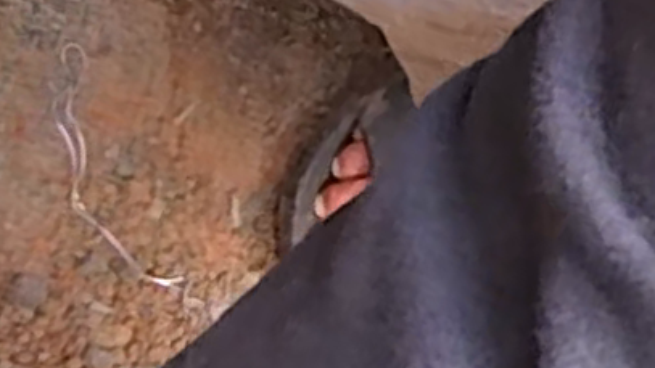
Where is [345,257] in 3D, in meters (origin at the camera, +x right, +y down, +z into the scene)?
(0.002, 0.009, 0.129)

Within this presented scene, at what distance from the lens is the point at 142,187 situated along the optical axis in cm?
50.2

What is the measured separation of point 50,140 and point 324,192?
134mm

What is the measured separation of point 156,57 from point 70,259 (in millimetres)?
106

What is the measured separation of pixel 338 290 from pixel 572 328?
0.039m

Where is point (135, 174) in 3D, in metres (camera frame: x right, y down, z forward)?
(-0.092, -0.005, 0.501)

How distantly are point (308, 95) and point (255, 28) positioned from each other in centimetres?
4.2

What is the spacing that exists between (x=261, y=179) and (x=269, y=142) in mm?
19

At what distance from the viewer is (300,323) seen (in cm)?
13.5

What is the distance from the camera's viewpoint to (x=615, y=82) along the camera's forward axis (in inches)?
3.89

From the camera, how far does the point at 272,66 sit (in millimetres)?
520

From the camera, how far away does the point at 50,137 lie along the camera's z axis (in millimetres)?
496

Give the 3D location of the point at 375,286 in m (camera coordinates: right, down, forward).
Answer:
(0.005, 0.012, 0.121)

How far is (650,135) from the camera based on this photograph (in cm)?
9.2

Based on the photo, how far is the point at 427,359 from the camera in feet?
0.349

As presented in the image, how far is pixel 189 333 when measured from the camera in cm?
49.7

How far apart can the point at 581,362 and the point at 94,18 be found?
43.5 cm

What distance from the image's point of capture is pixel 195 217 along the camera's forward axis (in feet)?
1.668
